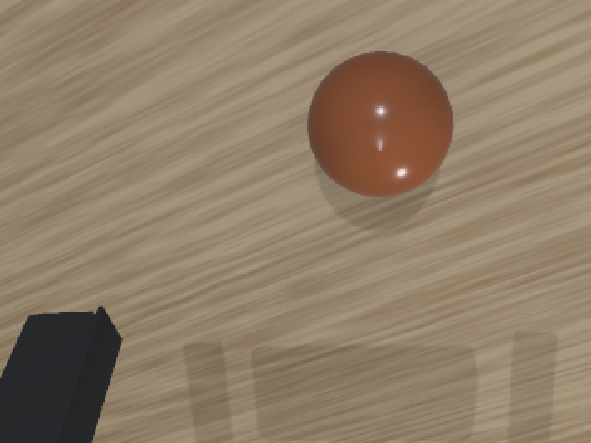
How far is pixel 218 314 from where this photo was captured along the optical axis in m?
0.22

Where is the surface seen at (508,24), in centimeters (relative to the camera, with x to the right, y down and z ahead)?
(6.0, -5.6, 15.5)

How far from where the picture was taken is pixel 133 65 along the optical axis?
176 mm

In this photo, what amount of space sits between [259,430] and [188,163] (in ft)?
0.42

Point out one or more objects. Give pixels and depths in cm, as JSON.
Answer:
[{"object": "ball", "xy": [380, 125], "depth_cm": 13.5}]

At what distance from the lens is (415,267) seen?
0.20 metres

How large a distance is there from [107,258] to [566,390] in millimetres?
183

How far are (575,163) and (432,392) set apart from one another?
0.11m

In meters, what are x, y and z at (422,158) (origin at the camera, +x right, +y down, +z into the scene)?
(0.032, -0.016, 0.140)

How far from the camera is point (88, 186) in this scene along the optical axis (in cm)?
20.1

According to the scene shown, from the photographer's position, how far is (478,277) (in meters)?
0.20

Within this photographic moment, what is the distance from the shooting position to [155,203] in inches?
7.90

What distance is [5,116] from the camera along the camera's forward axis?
0.627ft

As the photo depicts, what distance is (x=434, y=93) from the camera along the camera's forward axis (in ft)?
0.46

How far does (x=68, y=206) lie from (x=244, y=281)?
0.07 meters
